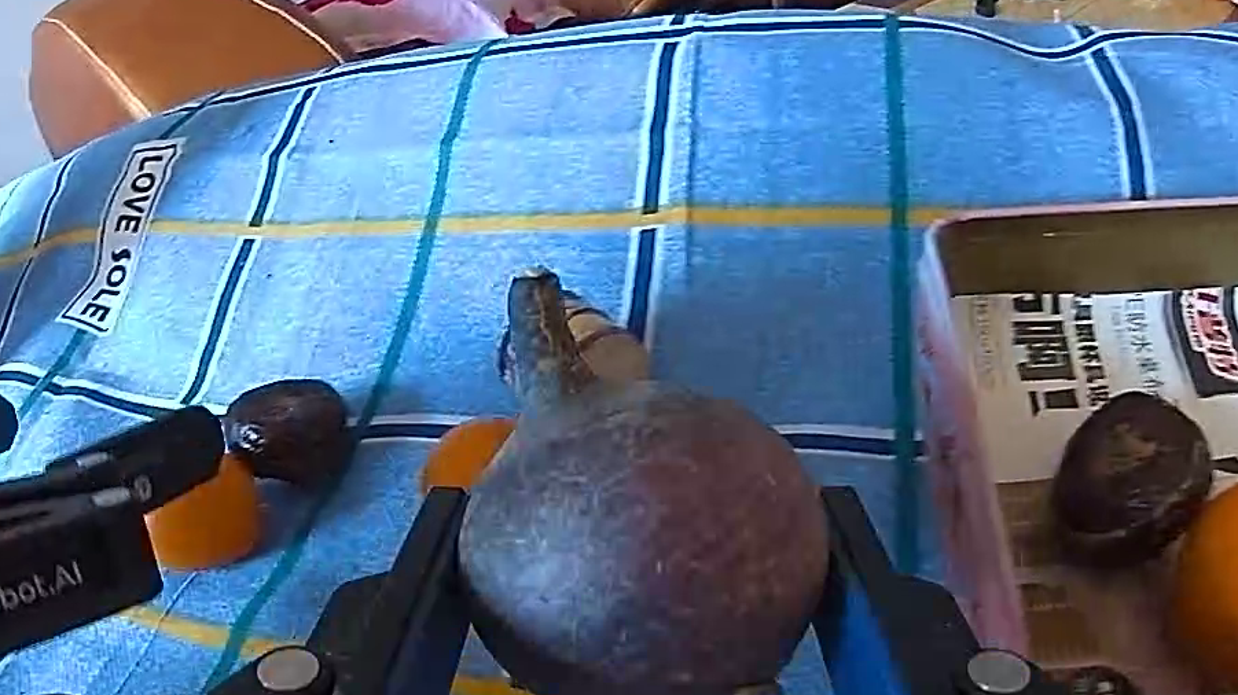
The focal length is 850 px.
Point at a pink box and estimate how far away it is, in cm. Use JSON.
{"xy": [955, 441], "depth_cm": 15.3}
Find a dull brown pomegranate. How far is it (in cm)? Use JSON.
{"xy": [643, 563], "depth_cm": 8.8}
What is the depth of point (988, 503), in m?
0.126
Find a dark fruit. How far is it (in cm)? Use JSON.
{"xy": [1131, 474], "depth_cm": 14.8}
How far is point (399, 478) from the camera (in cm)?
22.2
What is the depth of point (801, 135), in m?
0.265
